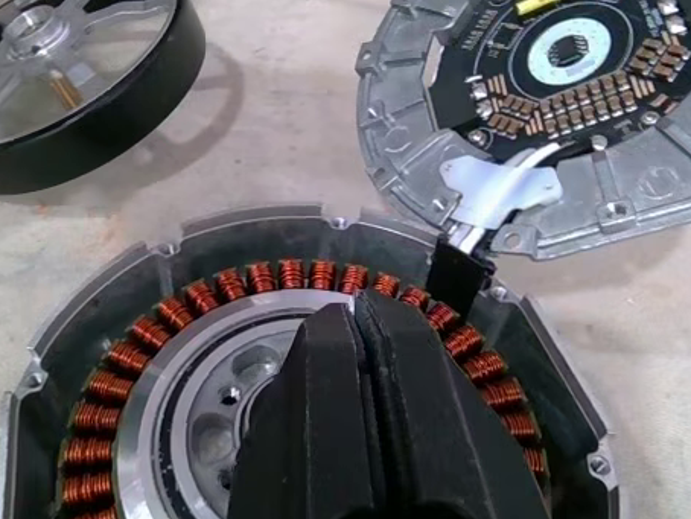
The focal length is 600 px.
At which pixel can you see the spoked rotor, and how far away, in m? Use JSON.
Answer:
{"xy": [55, 72], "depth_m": 0.149}

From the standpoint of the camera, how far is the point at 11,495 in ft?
0.268

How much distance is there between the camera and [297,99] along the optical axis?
7.63 inches

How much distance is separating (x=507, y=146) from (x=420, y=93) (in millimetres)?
25

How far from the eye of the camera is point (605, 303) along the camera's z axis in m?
0.146

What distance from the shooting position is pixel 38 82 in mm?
149

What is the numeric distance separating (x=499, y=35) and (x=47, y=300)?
0.118m

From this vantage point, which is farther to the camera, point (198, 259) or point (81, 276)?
point (81, 276)

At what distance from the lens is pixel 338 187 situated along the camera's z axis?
169 millimetres

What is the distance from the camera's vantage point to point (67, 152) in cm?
14.1

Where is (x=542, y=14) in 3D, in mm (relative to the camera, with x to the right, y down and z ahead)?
(41, -52, 131)

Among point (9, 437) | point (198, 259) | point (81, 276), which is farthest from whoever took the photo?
point (81, 276)

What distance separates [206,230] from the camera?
11.9 centimetres

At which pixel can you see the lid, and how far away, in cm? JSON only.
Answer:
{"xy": [588, 72], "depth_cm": 12.1}

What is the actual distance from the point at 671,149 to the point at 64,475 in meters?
0.113

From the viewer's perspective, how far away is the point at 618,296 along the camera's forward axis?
5.81 inches

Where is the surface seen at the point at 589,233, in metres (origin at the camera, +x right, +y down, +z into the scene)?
(0.041, -0.004, 0.106)

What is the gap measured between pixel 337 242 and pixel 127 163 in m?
0.080

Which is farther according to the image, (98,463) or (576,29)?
(576,29)
